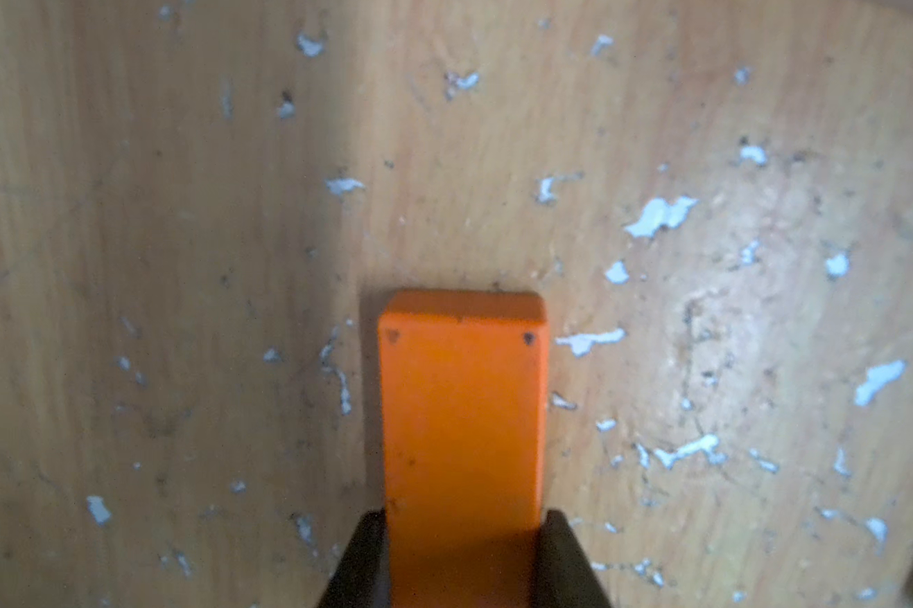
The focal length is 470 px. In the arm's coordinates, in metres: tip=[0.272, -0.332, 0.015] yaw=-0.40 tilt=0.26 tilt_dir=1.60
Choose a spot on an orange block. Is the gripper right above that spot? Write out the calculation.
Orange block: pixel (463, 428)
Where the gripper would land: (456, 536)
Gap right in the image ≈ 0.002 m
Gap up in the image ≈ 0.028 m
Image right, in the arm's axes = (cos(yaw), sin(yaw)) = (cos(-0.40), sin(-0.40)) = (0.921, -0.389)
Image up, in the arm's axes = (-sin(yaw), cos(yaw)) = (0.389, 0.921)
Move = gap right · image right + gap up · image up = 0.002 · (0.921, -0.389) + 0.028 · (0.389, 0.921) = (0.013, 0.025) m
Target = tip + move = (0.272, -0.332) + (0.013, 0.025) = (0.285, -0.307) m
Distance to move = √(0.013² + 0.025²) = 0.028 m
Lined up (within 0.02 m)? 0.028 ≥ 0.02, so no
